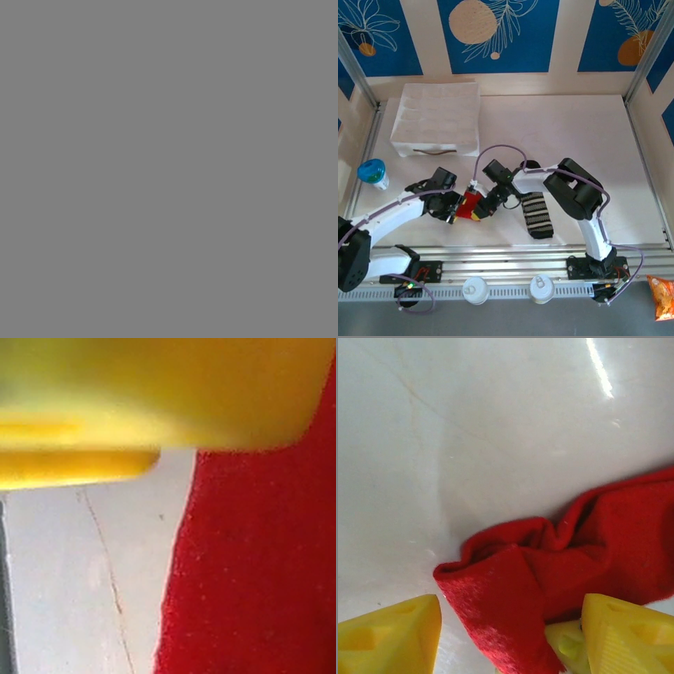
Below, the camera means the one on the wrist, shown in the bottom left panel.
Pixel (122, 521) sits 15cm from the camera.
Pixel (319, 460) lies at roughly 8cm from the camera.
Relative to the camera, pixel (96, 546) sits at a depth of 15cm.
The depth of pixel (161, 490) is 14cm.
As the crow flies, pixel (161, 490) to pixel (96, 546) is 3cm.
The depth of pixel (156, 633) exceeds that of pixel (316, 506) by 5cm.
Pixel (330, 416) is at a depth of 8cm.
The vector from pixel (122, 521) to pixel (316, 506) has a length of 7cm.
